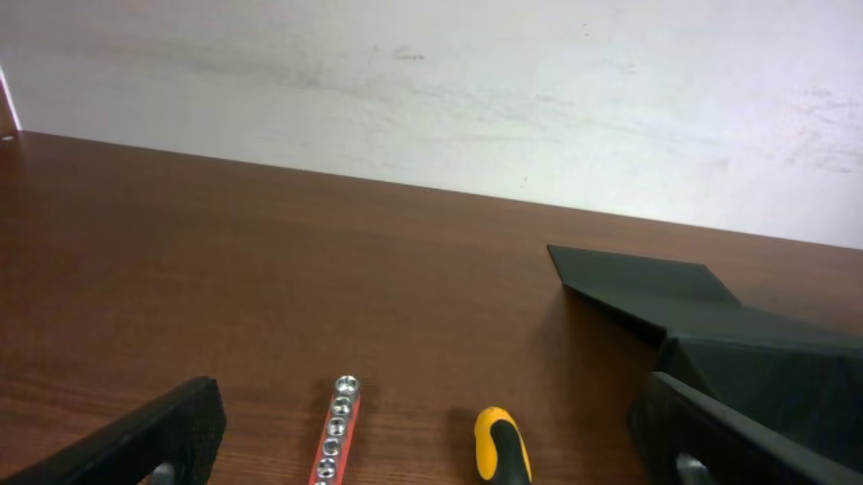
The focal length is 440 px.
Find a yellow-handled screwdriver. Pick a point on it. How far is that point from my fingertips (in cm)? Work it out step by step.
Where the fingertips would meet: pixel (428, 398), depth ≈ 9.5 cm
Yellow-handled screwdriver: pixel (502, 451), depth ≈ 24.3 cm
Forward = object depth - fingertip depth = 24.3 - 9.5 = 14.8 cm
Right of the fingertips ≈ 3.9 cm
Down from the fingertips ≈ 8.2 cm
Distance = √(forward² + right² + down²) = √(14.8² + 3.9² + 8.2²) = 17.4 cm
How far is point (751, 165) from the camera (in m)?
0.61
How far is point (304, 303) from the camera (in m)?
0.37
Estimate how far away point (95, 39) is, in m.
0.53
